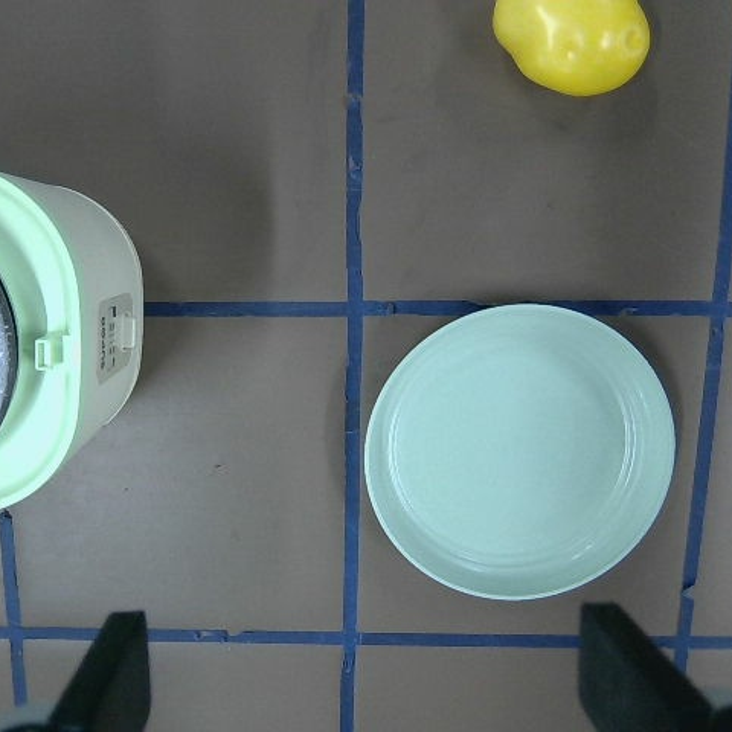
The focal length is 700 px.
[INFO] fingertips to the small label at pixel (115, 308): 11 cm left / 7 cm up / 22 cm forward
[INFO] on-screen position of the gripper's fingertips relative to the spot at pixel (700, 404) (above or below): below
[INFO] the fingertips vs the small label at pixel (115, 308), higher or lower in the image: lower
